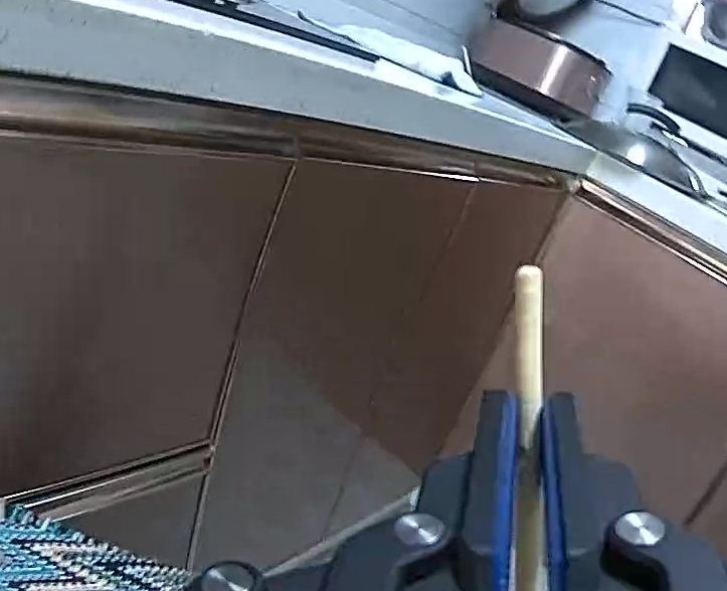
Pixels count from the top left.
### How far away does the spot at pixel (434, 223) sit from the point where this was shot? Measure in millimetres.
705 mm from the camera.

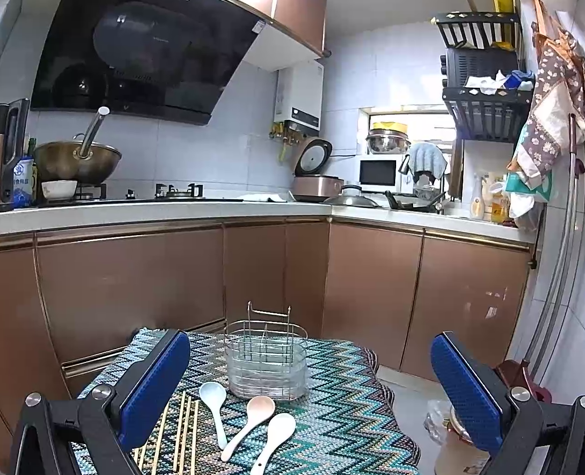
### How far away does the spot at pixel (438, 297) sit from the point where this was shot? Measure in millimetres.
1022 mm from the camera.

